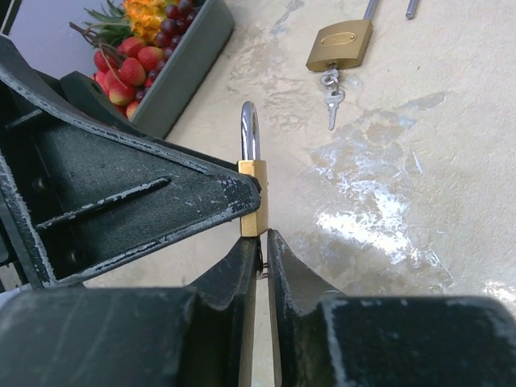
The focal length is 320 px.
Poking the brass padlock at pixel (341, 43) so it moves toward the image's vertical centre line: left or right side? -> Right
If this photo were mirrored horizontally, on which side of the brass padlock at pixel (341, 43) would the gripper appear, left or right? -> Right
